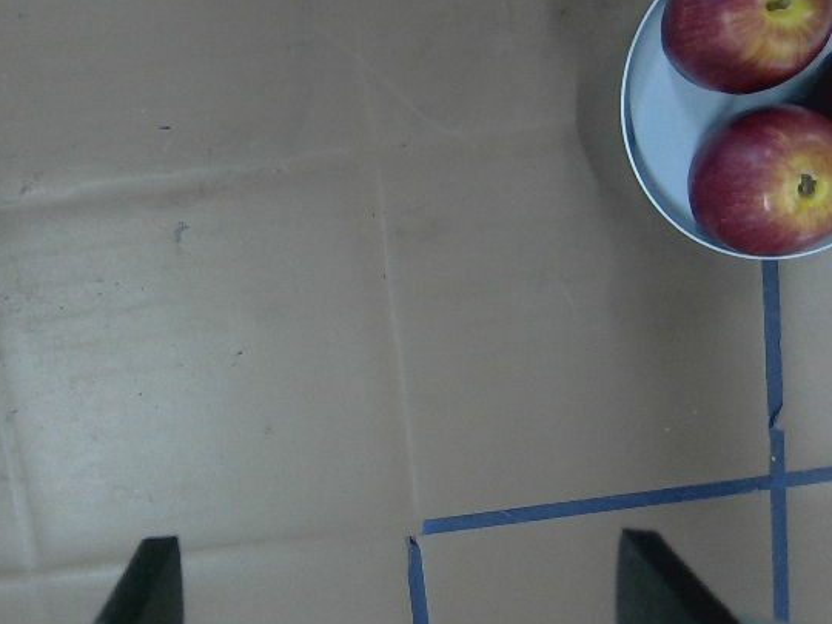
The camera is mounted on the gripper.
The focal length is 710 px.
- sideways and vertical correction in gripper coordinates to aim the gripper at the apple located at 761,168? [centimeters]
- 20.1 cm to the right and 10.3 cm up
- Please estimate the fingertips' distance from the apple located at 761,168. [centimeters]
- 30.9 cm
